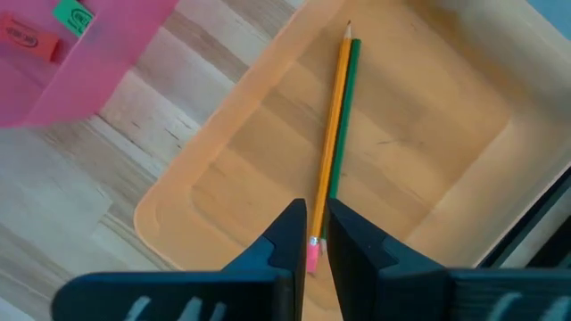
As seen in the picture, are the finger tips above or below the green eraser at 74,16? Below
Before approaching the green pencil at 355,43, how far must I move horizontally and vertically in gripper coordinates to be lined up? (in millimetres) right 40 / up 63
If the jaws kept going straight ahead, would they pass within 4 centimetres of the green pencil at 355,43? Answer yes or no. No
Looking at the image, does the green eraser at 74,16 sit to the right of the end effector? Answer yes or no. No
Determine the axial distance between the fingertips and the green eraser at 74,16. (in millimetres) 147
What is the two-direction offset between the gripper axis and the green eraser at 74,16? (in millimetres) left 176 / up 83
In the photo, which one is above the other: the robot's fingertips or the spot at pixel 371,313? The robot's fingertips
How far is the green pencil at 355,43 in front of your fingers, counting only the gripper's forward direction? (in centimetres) 15
